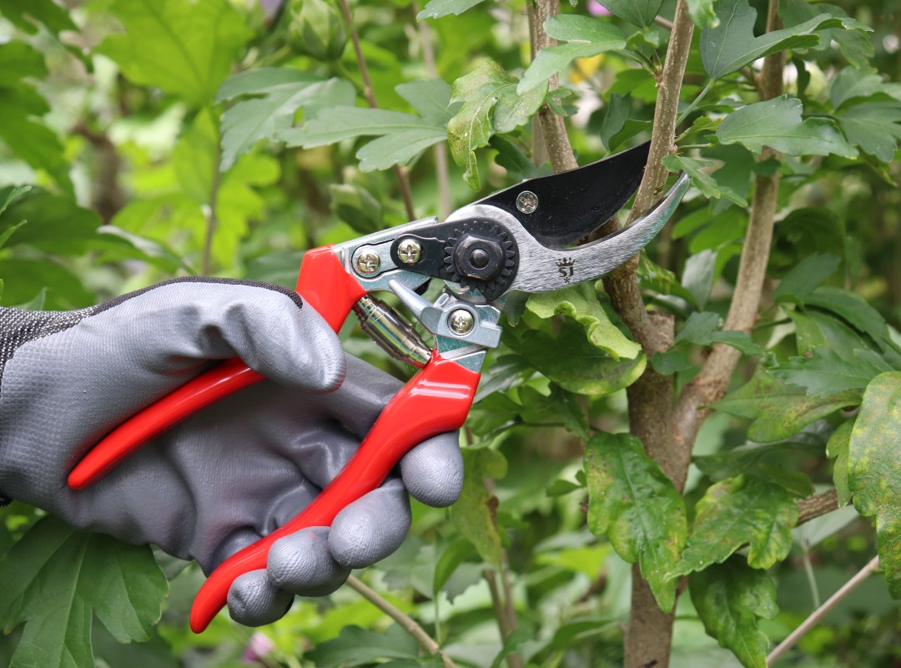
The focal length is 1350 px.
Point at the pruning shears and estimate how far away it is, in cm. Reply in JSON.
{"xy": [456, 320], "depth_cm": 41.1}
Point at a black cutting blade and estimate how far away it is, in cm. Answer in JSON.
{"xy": [575, 197], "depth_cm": 40.7}
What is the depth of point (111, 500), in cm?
43.3
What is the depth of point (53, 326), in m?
0.416
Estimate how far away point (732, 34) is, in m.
0.388
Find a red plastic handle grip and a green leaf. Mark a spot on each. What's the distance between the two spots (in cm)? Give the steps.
Red plastic handle grip: at (223, 376), depth ≈ 41.4 cm
Green leaf: at (635, 508), depth ≈ 43.0 cm
Gap across the image ≈ 13.5 cm
Depth gap = 43.0 - 41.4 = 1.6 cm
Straight-line distance = sqrt(gap across the image^2 + depth gap^2) = sqrt(13.5^2 + 1.6^2) = 13.6 cm
